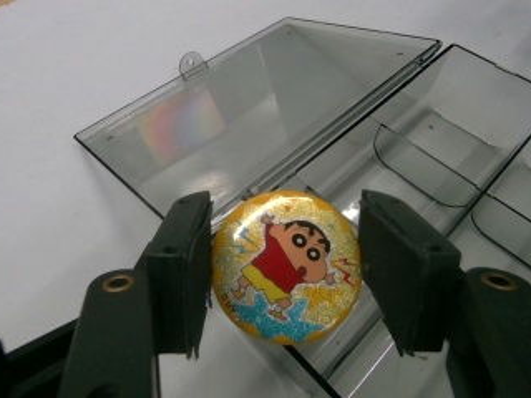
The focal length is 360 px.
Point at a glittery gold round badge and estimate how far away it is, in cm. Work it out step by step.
Position in the image: (286, 274)
Opposite edges: (287, 191), (287, 344)
Size in the image = 344 - 191 = 153 px
Physical size ~ 3.9 cm
Distance = focal length * physical size / size in the image = 360 * 3.9 / 153 = 9.2 cm
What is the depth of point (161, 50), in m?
0.262
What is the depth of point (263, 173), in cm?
20.3
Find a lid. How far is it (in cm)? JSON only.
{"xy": [218, 136], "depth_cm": 21.8}
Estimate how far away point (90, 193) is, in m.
0.196
